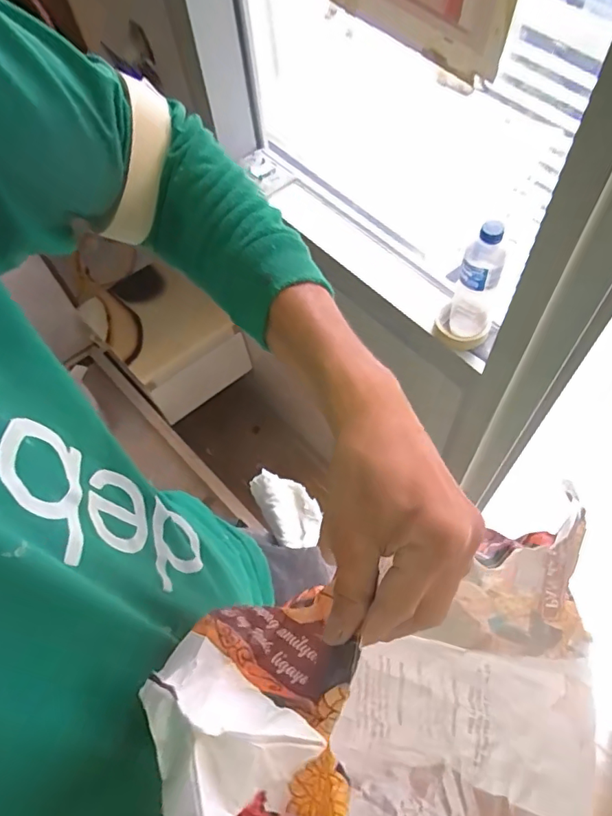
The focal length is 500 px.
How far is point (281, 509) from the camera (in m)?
0.65
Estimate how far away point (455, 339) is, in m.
0.83
